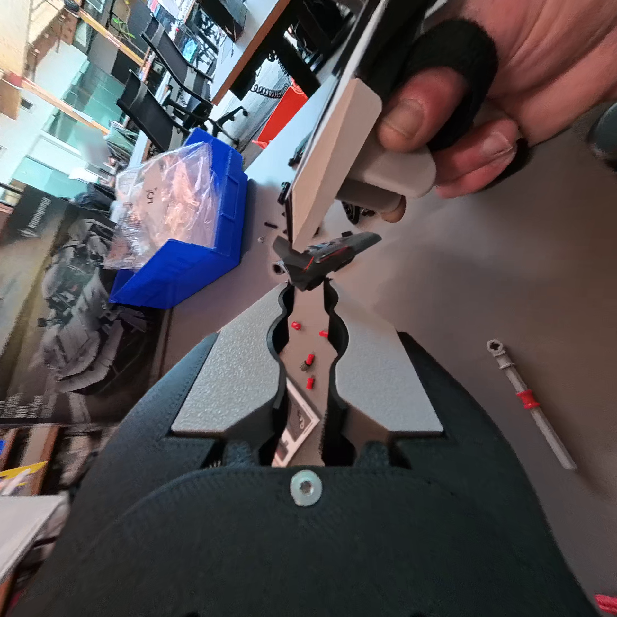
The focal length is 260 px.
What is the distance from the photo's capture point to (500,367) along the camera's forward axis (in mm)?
142

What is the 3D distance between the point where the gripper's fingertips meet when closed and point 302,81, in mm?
1532

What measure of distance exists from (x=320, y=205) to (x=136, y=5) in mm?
7262

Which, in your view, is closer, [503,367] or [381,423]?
[381,423]

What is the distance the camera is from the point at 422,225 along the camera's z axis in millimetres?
205

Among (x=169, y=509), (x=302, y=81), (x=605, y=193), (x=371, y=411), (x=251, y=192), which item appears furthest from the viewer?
(x=302, y=81)

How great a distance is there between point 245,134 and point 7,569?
10.713 feet

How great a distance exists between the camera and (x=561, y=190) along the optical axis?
0.15m

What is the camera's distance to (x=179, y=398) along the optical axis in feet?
0.23

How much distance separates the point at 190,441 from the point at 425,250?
19.5cm

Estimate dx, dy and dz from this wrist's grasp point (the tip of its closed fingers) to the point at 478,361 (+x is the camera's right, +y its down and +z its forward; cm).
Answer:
(10.1, 4.7, 0.3)

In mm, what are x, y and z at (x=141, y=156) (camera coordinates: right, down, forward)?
(-1456, -1325, 2254)

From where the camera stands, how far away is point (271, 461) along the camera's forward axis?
0.23 meters

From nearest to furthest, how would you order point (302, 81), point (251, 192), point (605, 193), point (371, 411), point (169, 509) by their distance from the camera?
point (169, 509) → point (371, 411) → point (605, 193) → point (251, 192) → point (302, 81)

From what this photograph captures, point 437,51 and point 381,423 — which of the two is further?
point 437,51

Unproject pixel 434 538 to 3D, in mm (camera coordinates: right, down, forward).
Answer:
(21, 38, 43)

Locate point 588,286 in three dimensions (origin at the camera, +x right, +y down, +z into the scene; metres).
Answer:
(0.143, -0.011, 0.132)

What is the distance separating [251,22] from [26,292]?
1465 millimetres

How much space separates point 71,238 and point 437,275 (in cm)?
60.9

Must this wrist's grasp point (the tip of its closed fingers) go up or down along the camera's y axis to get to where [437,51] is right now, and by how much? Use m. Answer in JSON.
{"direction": "up", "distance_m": 0.080}

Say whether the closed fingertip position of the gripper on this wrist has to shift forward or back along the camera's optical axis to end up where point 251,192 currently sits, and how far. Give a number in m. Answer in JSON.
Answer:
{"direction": "forward", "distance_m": 0.287}

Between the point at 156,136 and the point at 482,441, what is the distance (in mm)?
2439

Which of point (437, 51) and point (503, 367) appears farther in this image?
point (503, 367)

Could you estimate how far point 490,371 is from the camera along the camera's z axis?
5.87 inches

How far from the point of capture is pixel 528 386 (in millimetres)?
137

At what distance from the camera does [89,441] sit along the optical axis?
10.408 ft

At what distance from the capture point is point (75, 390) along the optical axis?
428mm
